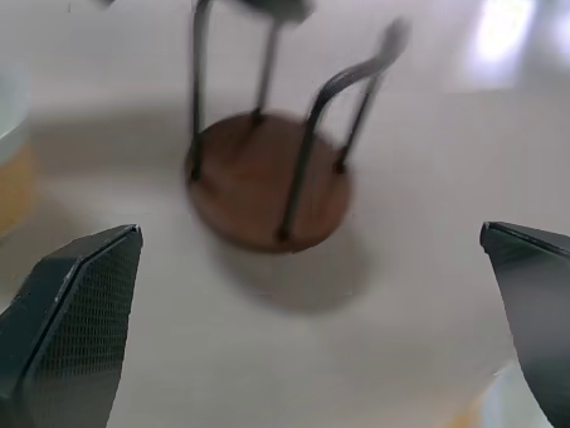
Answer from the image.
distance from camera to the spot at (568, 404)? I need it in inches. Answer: 3.1 in
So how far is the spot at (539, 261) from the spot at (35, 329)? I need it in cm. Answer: 7.8 cm
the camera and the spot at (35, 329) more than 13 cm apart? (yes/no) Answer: No
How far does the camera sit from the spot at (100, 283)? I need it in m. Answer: 0.078 m
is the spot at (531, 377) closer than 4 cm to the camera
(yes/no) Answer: No
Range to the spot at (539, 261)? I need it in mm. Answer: 85 mm
